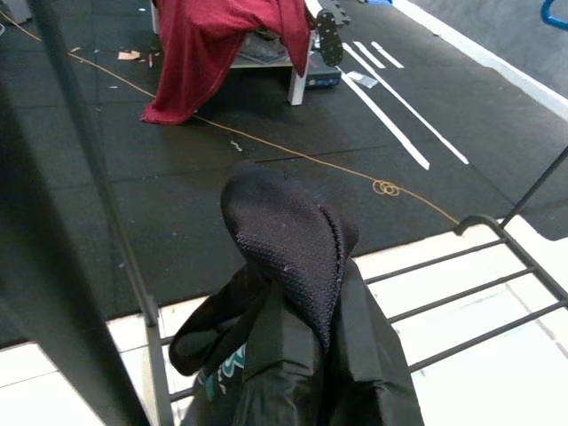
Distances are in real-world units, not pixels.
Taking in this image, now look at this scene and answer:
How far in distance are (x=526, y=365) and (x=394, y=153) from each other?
78.0 centimetres

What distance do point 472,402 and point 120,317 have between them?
2.561 ft

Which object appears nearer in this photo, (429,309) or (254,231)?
(254,231)

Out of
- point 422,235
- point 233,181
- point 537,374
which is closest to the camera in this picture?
point 233,181

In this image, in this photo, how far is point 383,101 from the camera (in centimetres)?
159.3

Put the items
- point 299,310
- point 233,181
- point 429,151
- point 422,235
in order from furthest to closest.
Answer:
point 429,151 > point 422,235 > point 233,181 > point 299,310

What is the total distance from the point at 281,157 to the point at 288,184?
1124 mm

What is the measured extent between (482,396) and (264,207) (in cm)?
91.9

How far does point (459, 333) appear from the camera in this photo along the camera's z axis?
88.1 cm

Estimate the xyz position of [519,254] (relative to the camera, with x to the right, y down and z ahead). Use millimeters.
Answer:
(635, 113, 982)

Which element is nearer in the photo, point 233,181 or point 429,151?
point 233,181

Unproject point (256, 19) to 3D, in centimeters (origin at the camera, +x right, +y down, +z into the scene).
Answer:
(-9.0, -54.8, 101.6)

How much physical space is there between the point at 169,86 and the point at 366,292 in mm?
1219

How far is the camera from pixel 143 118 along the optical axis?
3.965 feet

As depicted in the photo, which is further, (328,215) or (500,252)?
(500,252)

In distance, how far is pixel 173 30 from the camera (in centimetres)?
104.4

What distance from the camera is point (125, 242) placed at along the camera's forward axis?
51.1 centimetres

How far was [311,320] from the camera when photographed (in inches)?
2.63

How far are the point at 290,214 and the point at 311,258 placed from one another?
14 millimetres

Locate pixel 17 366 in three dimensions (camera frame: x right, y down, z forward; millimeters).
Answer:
(-505, 287, 671)

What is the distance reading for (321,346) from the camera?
0.065 m

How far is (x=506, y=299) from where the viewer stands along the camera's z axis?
97.9 cm

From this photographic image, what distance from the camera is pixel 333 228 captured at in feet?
0.272
